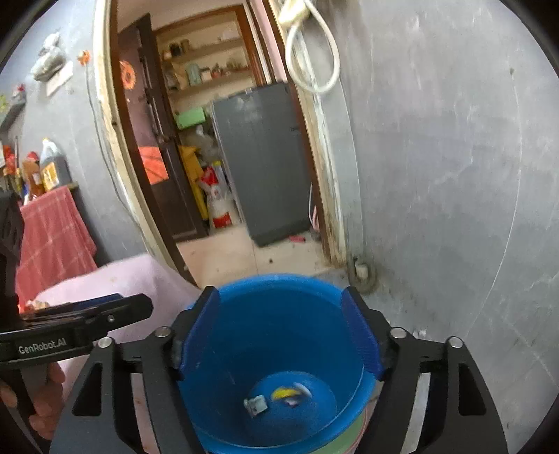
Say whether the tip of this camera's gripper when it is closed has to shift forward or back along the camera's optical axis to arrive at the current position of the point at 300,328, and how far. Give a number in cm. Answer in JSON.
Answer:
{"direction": "forward", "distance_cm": 21.4}

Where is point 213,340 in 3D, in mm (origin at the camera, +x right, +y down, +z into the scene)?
(-102, 173, 306)

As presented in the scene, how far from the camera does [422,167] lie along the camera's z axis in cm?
40.7

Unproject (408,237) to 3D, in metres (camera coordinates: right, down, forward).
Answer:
(0.387, 0.013, 0.550)

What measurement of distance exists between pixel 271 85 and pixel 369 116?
0.610 m

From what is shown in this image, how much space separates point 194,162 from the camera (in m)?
1.487

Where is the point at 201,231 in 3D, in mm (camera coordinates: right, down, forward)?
(-581, -14, 1571)

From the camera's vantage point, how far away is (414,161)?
16.84 inches

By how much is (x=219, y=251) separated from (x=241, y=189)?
0.473m

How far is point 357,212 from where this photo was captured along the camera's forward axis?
81.9 cm

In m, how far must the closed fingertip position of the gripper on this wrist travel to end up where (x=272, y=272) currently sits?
0.911

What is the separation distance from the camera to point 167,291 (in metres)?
0.310

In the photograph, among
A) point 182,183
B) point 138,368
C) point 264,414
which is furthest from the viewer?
point 182,183

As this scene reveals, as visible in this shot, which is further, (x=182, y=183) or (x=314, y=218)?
(x=182, y=183)

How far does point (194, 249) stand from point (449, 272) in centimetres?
147.0

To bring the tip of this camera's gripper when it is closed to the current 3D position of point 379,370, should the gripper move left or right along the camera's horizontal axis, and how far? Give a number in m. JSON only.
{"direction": "right", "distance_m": 0.037}

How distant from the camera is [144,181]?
0.715 metres

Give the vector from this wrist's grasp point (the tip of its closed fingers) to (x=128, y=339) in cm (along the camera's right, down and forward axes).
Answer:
(-17.7, 9.0, 5.7)

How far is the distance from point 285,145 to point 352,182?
44.2cm

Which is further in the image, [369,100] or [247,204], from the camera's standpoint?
[247,204]

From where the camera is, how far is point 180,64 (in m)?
1.378

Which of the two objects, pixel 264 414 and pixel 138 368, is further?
pixel 264 414

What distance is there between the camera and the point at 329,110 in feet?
2.097

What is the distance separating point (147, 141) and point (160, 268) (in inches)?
53.49

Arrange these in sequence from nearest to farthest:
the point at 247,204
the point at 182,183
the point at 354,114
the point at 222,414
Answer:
1. the point at 222,414
2. the point at 354,114
3. the point at 247,204
4. the point at 182,183

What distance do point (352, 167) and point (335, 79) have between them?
33.1 centimetres

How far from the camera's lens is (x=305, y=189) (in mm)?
1151
